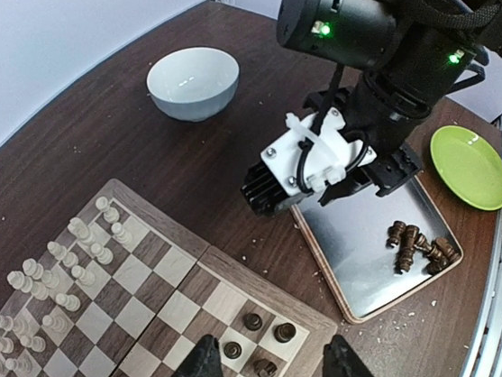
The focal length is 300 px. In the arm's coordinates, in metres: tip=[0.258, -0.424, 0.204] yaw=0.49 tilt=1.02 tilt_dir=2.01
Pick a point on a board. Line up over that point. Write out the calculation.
Board: at (164, 290)
Spot straight below the gripper: (257, 363)
Gap right in the picture ≈ -0.086 m
Gap up in the picture ≈ 0.060 m
Picture right, in the arm's axes = (cos(yaw), sin(yaw)) = (cos(0.49), sin(0.49)) = (0.882, 0.471)
Picture up, in the arm's axes = (-sin(yaw), cos(yaw)) = (-0.471, 0.882)
Move = gap right × picture right + gap up × picture up = -0.086 × (0.882, 0.471) + 0.060 × (-0.471, 0.882) = (-0.104, 0.012) m
New position = tip + move = (0.258, -0.424) + (-0.104, 0.012) = (0.154, -0.412) m
Length of the move = √((-0.104)² + 0.012²) = 0.105 m
Lined up before the move (within 0.02 m)? 0.105 ≥ 0.02, so no
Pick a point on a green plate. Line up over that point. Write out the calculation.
Green plate: at (469, 164)
Spot straight below the gripper: (257, 363)
Gap right in the picture ≈ 0.313 m
Gap up in the picture ≈ 0.247 m
Picture right, in the arm's axes = (cos(yaw), sin(yaw)) = (cos(0.49), sin(0.49)) = (0.882, 0.471)
Picture up, in the arm's axes = (-sin(yaw), cos(yaw)) = (-0.471, 0.882)
Move = gap right × picture right + gap up × picture up = 0.313 × (0.882, 0.471) + 0.247 × (-0.471, 0.882) = (0.160, 0.365) m
New position = tip + move = (0.258, -0.424) + (0.160, 0.365) = (0.418, -0.059) m
Length of the move = √(0.160² + 0.365²) = 0.399 m
Lined up before the move (within 0.02 m)? 0.399 ≥ 0.02, so no
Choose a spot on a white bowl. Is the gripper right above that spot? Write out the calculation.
White bowl: at (192, 83)
Spot straight below the gripper: (257, 363)
Gap right in the picture ≈ -0.102 m
Gap up in the picture ≈ 0.342 m
Picture right, in the arm's axes = (cos(yaw), sin(yaw)) = (cos(0.49), sin(0.49)) = (0.882, 0.471)
Picture up, in the arm's axes = (-sin(yaw), cos(yaw)) = (-0.471, 0.882)
Move = gap right × picture right + gap up × picture up = -0.102 × (0.882, 0.471) + 0.342 × (-0.471, 0.882) = (-0.251, 0.254) m
New position = tip + move = (0.258, -0.424) + (-0.251, 0.254) = (0.007, -0.170) m
Length of the move = √((-0.251)² + 0.254²) = 0.357 m
Lined up (within 0.02 m)? 0.357 ≥ 0.02, so no
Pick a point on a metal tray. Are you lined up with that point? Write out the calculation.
Metal tray: at (346, 232)
Spot straight below the gripper: (257, 363)
Gap right in the picture ≈ 0.097 m
Gap up in the picture ≈ 0.139 m
Picture right, in the arm's axes = (cos(yaw), sin(yaw)) = (cos(0.49), sin(0.49)) = (0.882, 0.471)
Picture up, in the arm's axes = (-sin(yaw), cos(yaw)) = (-0.471, 0.882)
Move = gap right × picture right + gap up × picture up = 0.097 × (0.882, 0.471) + 0.139 × (-0.471, 0.882) = (0.020, 0.168) m
New position = tip + move = (0.258, -0.424) + (0.020, 0.168) = (0.278, -0.256) m
Length of the move = √(0.020² + 0.168²) = 0.169 m
Lined up (within 0.02 m)? 0.169 ≥ 0.02, so no
